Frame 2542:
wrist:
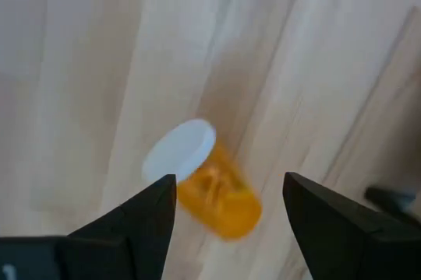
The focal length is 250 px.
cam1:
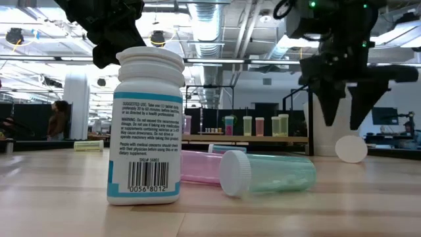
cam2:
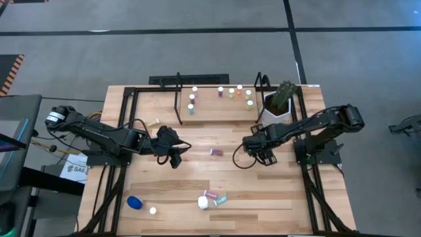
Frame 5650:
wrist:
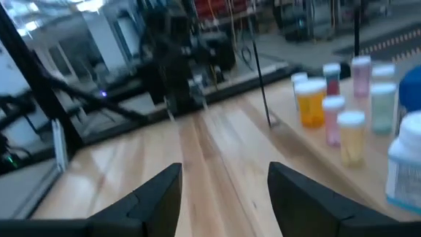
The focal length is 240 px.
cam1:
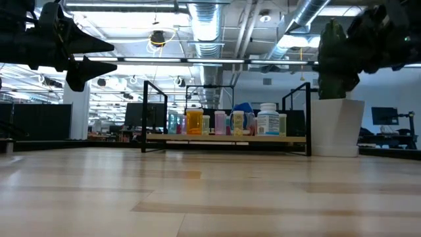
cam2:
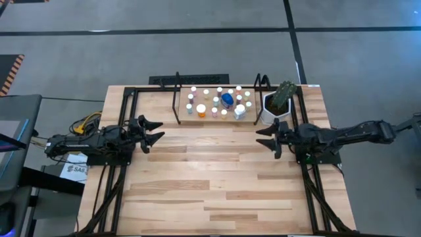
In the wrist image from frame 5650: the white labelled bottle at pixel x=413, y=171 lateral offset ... right by 15.7 cm
